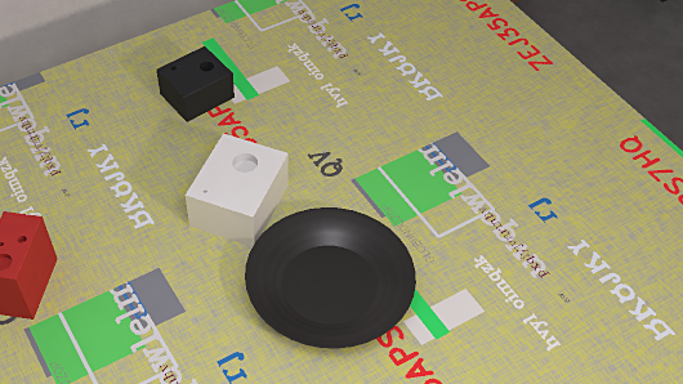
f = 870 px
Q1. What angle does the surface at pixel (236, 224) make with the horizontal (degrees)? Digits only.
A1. 90

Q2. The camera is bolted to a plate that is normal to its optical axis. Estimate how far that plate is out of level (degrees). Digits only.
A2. 40

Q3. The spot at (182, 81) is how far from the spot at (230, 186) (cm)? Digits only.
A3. 18

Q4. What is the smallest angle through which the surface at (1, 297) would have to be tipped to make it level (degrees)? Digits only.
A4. 90

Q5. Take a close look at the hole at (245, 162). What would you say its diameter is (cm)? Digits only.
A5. 3

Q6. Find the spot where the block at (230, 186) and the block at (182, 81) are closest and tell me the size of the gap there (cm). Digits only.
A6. 8

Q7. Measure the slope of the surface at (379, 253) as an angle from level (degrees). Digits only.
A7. 27

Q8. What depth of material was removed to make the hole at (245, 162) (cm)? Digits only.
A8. 1

